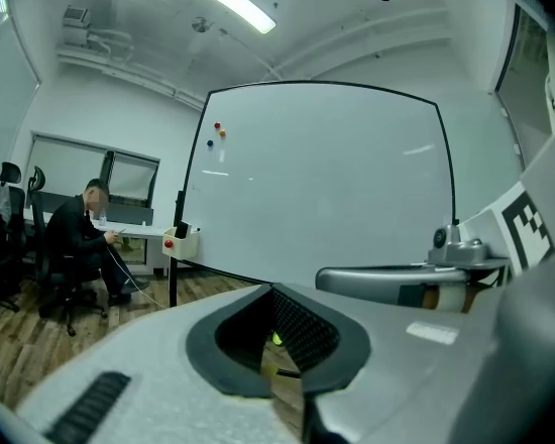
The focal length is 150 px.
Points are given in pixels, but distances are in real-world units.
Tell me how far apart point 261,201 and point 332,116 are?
0.43 m

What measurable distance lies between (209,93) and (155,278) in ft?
7.81

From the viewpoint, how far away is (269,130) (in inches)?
21.51

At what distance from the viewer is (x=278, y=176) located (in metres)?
0.54

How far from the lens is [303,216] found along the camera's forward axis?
0.52 m

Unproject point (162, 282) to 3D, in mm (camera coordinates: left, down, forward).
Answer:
(1588, 873, 1746)

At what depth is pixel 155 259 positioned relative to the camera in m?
1.91

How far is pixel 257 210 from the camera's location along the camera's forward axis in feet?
1.80

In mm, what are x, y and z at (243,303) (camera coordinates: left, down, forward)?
(20, 50, 86)

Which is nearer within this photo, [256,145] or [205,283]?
[256,145]

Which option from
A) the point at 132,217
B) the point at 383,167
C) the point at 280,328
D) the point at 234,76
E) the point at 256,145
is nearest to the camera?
the point at 280,328

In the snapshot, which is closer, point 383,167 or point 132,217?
point 383,167

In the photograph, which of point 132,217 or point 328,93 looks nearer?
point 328,93

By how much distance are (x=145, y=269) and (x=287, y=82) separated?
2.75 m

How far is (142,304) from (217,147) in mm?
1801

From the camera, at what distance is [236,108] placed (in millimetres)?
578

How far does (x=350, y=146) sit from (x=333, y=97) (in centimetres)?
24.1

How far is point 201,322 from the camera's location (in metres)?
0.06

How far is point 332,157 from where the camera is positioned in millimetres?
502

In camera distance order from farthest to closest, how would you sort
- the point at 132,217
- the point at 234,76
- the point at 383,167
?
1. the point at 234,76
2. the point at 132,217
3. the point at 383,167

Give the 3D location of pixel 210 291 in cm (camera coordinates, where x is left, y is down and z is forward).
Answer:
(92.6, 98.6, 193.2)

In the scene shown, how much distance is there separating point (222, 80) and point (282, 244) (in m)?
2.95

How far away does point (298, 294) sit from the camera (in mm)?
98
